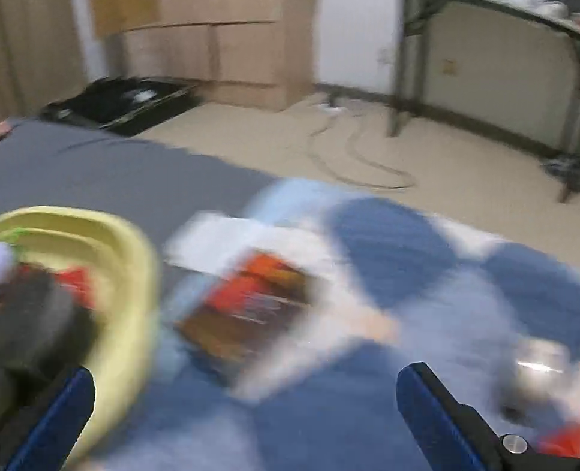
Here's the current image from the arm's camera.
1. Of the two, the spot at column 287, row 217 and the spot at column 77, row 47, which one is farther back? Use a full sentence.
Comparing how far the spot at column 287, row 217 and the spot at column 77, row 47 are from the camera, the farther is the spot at column 77, row 47.
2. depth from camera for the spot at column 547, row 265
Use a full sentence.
The spot at column 547, row 265 sits 0.26 m from the camera.
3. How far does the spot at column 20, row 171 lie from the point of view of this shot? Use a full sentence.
The distance from the camera to the spot at column 20, row 171 comes out to 0.49 m.
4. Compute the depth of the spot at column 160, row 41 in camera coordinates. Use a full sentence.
The spot at column 160, row 41 has a depth from the camera of 1.80 m.
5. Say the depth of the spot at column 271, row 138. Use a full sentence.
The spot at column 271, row 138 appears at a camera distance of 1.57 m.
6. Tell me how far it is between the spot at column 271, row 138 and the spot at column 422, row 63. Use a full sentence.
From the spot at column 271, row 138 to the spot at column 422, row 63 it is 0.86 m.
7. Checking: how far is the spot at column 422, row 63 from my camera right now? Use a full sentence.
From the lens, the spot at column 422, row 63 is about 1.62 m away.
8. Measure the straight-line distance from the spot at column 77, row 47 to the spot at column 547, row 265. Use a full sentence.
The segment joining the spot at column 77, row 47 and the spot at column 547, row 265 has a length of 2.32 m.
